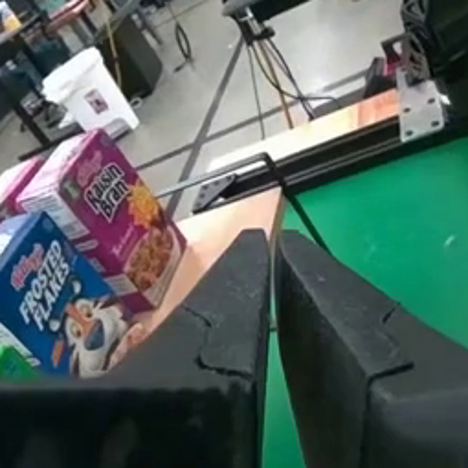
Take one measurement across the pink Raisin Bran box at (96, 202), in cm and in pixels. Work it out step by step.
True size ≈ 12.6 cm
Edges: (48, 157), (171, 272)
Size in pixels = √((171 − 48)² + (272 − 157)²) = 168 px
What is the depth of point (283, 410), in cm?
48.8
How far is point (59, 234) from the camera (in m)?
0.363
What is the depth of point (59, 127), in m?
4.460
